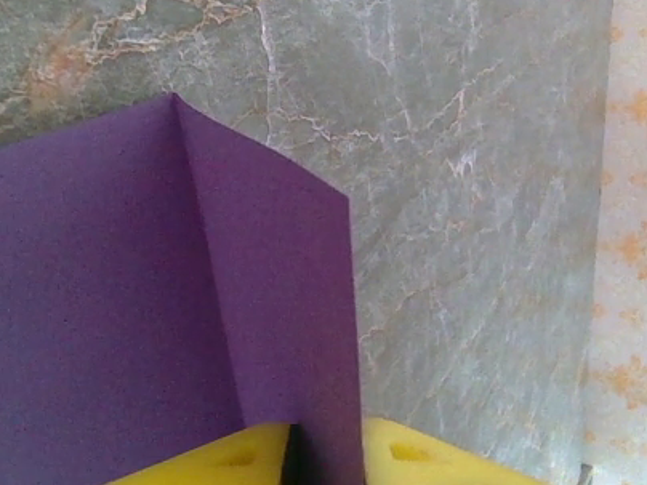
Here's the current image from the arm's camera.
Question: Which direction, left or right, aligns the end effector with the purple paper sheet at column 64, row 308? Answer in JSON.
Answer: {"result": "left"}

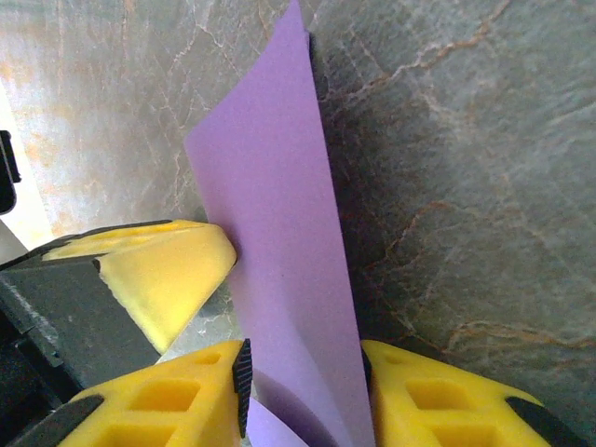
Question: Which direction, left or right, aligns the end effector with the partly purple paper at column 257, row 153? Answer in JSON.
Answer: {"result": "left"}

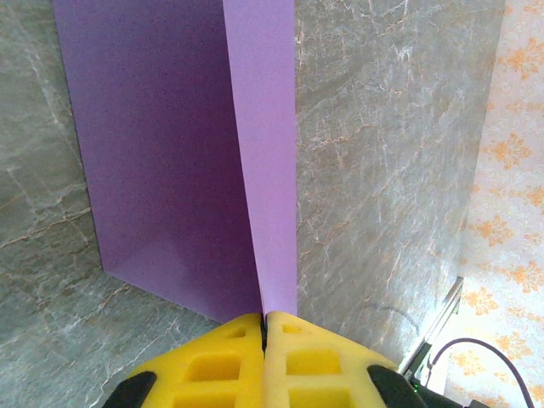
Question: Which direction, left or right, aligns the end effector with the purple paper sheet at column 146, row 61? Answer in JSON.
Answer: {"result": "left"}

